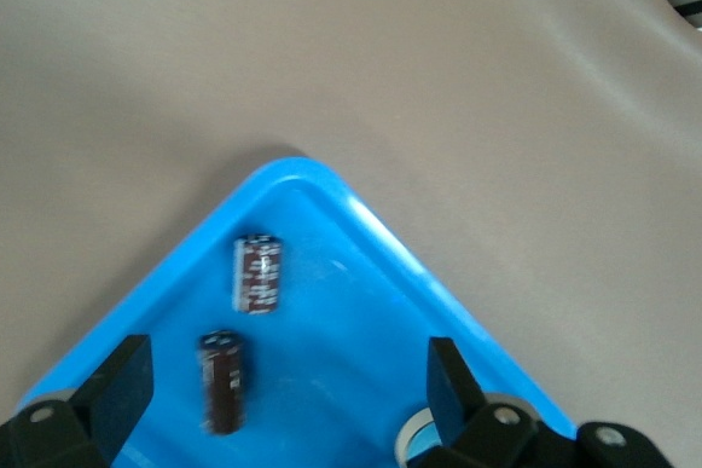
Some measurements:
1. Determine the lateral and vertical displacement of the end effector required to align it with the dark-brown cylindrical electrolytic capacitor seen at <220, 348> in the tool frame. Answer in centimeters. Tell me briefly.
Go 5.3 cm to the left and 5.4 cm down.
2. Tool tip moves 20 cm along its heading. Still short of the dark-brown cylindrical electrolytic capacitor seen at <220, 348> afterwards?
no
